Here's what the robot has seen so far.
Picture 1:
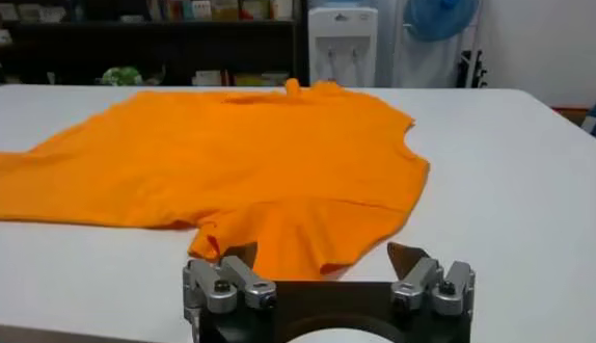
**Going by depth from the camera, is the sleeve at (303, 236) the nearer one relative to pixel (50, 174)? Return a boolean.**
true

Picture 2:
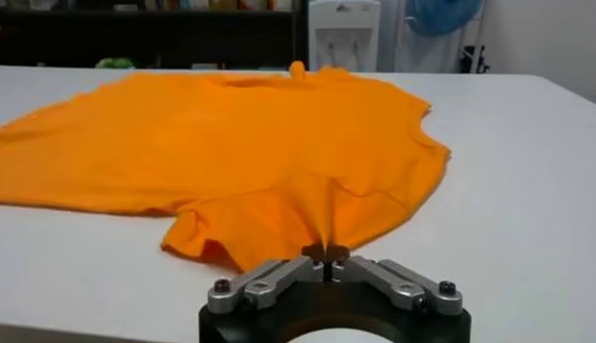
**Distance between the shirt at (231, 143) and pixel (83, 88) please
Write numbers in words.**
forty centimetres

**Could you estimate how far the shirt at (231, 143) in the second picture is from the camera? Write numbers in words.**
thirty-nine centimetres

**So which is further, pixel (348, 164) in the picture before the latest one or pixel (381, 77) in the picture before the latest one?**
pixel (381, 77) in the picture before the latest one

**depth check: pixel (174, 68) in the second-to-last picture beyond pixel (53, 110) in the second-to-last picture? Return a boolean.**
true

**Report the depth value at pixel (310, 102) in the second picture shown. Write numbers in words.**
forty-nine centimetres

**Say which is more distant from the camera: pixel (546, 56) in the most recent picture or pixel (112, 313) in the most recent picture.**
pixel (546, 56) in the most recent picture

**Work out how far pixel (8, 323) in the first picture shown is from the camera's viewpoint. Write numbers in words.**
twenty-five centimetres

